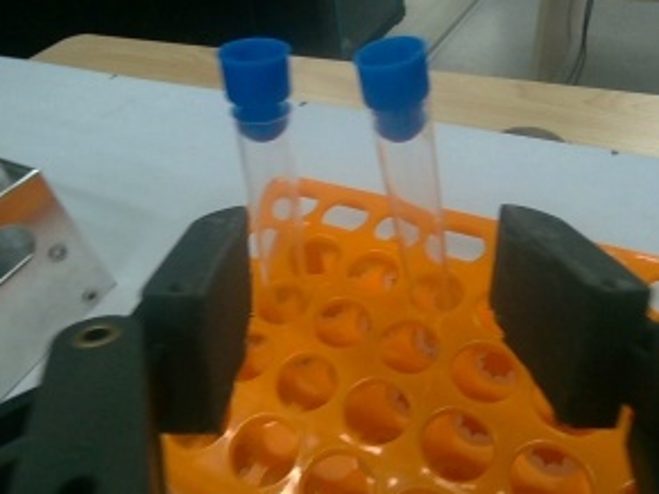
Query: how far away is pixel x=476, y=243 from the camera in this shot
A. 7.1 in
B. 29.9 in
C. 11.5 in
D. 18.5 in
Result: A. 7.1 in
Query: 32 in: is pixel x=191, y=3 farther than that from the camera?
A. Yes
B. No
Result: A. Yes
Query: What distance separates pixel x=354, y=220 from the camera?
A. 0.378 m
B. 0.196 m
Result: B. 0.196 m
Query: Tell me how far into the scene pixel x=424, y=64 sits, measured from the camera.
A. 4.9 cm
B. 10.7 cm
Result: B. 10.7 cm
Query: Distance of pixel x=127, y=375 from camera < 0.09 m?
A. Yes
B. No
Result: A. Yes
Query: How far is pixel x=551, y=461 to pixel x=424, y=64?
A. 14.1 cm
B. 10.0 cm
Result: B. 10.0 cm
